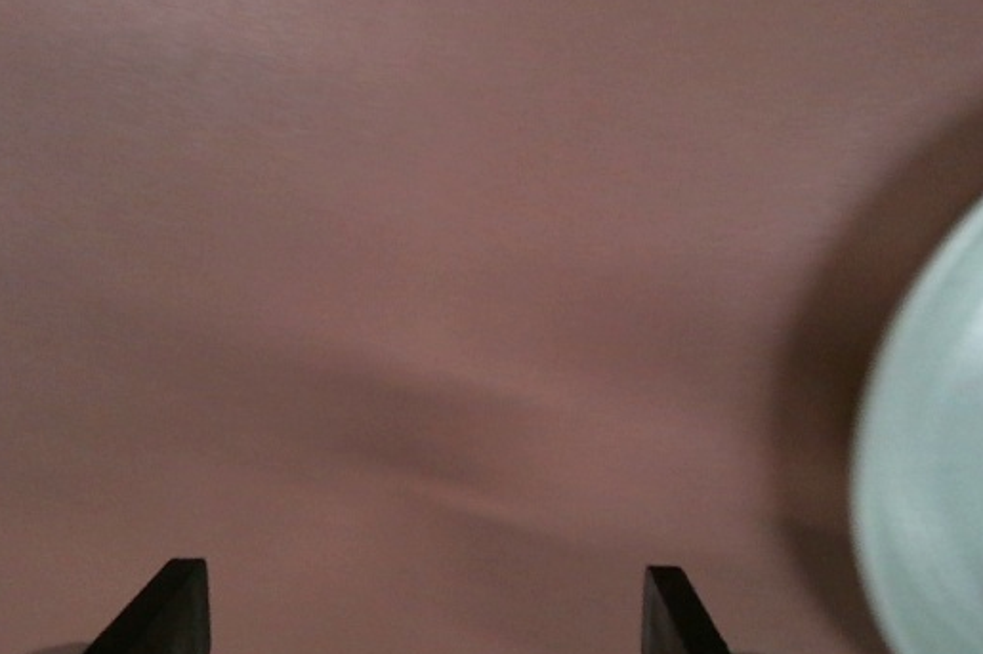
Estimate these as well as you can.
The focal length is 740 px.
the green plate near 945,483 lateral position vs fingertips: Right by 13.9 centimetres
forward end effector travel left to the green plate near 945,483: 3.8 centimetres
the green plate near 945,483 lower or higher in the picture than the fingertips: Higher
